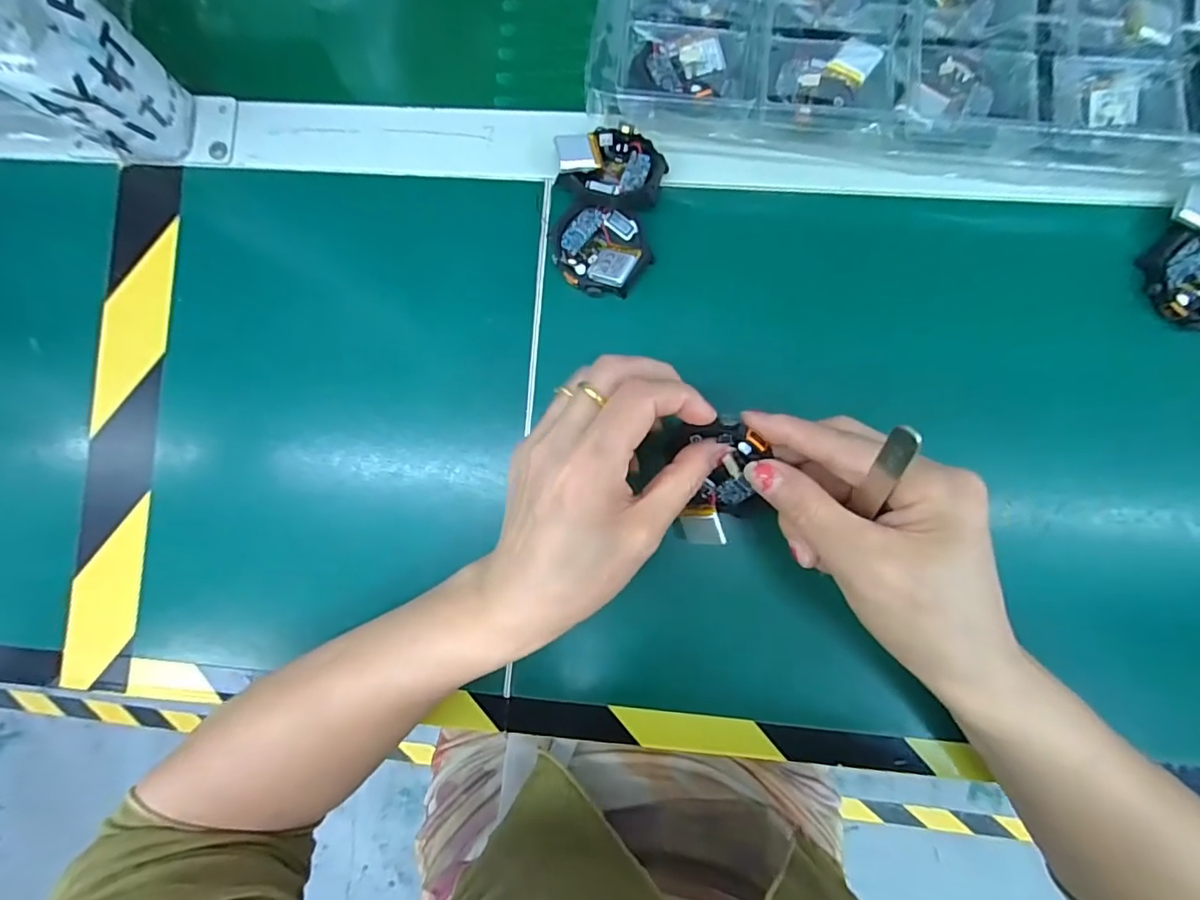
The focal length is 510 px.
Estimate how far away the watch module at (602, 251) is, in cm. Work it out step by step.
Endpoints: (553, 254), (652, 254)
Real span: about 5.3 cm
Apparent span = 652 - 553 = 99 px
Depth = focal length * real span / apparent span = 510 * 5.3 / 99 = 27.3 cm
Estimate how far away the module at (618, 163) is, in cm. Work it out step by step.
Endpoints: (559, 169), (668, 169)
Real span: about 5.8 cm
Apparent span = 668 - 559 = 109 px
Depth = focal length * real span / apparent span = 510 * 5.8 / 109 = 27.1 cm
